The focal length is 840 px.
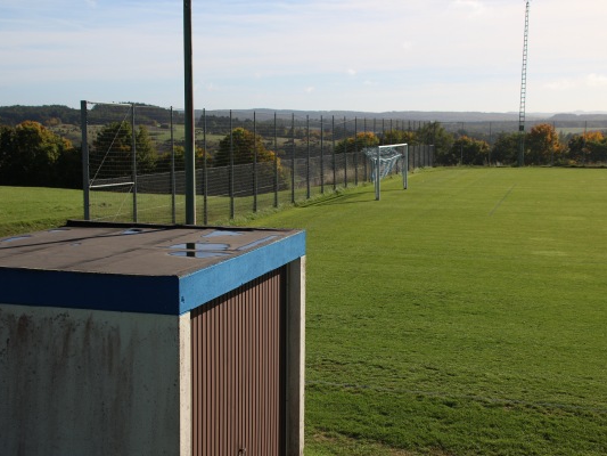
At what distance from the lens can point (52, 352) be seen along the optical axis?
505cm

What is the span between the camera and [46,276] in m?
4.96

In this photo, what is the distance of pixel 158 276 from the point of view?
4.77m

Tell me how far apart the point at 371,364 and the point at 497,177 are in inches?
1359

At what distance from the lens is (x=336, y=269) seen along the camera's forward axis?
14.9m

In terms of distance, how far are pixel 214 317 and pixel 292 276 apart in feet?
4.62

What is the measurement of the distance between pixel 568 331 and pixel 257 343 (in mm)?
5669

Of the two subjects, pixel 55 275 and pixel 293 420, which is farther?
pixel 293 420

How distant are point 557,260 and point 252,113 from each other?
10568mm

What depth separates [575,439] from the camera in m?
7.07

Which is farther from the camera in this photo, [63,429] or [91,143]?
[91,143]

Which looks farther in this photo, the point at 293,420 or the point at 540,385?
the point at 540,385

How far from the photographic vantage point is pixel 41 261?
553 cm

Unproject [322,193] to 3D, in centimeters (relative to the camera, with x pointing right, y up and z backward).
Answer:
(70, 126, -3059)

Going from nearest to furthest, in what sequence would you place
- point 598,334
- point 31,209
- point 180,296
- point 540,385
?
point 180,296 → point 540,385 → point 598,334 → point 31,209

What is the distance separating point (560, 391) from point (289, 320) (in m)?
3.09

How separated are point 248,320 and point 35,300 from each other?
161cm

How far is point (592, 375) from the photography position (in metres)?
8.71

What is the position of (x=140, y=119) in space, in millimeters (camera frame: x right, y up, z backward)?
(-3116, 2082, -16222)

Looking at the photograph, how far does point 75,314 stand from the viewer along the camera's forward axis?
4963 millimetres

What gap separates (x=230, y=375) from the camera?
227 inches

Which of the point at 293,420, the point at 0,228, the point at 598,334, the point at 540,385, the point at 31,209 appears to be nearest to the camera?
the point at 293,420

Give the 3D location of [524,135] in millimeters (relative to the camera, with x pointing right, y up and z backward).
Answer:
(14953, 6282, -56962)
